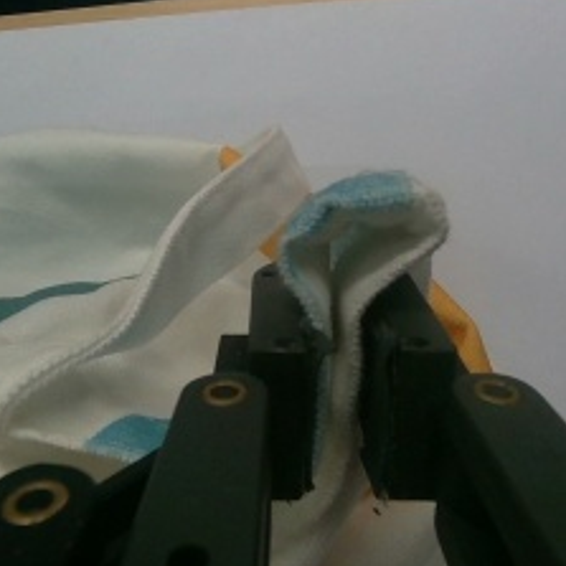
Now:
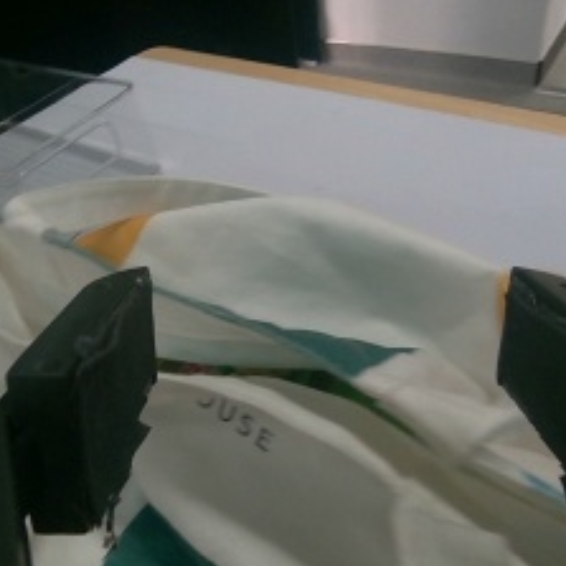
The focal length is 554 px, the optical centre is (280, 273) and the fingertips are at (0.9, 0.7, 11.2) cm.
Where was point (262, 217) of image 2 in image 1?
out of view
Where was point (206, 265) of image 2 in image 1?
out of view
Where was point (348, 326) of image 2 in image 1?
[105, 265]
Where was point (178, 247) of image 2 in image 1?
out of view
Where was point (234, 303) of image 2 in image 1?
out of view
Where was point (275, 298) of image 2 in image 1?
[19, 259]
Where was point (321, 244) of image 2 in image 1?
[44, 182]
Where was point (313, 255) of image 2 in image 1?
[40, 197]
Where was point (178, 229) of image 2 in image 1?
out of view
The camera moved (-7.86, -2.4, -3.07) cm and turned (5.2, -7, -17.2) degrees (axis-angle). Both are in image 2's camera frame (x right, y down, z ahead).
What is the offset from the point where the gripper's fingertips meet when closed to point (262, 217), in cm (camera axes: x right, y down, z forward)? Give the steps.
Match in image 1: out of view, so can't triangulate
Depth: about 28.1 cm
Right of the camera = (x - centre x) * depth / focal length = (262 - 280) * 28.1 / 554 = -0.9 cm
Down from the camera = (y - centre y) * depth / focal length = (217 - 273) * 28.1 / 554 = -2.8 cm
Offset = (right, down, depth) - fingertips = (-0.9, -2.8, 28.1) - (0.9, 0.7, 11.2) = (-1.8, -3.5, 16.9) cm
Between the fingers? no
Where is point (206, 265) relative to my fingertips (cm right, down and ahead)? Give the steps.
Match in image 1: out of view, so can't triangulate
Depth: about 28.9 cm
Right of the camera = (x - centre x) * depth / focal length = (206 - 280) * 28.9 / 554 = -3.9 cm
Down from the camera = (y - centre y) * depth / focal length = (265 - 273) * 28.9 / 554 = -0.4 cm
Offset = (right, down, depth) - fingertips = (-3.9, -0.4, 28.9) - (0.9, 0.7, 11.2) = (-4.8, -1.1, 17.7) cm
Between the fingers? no
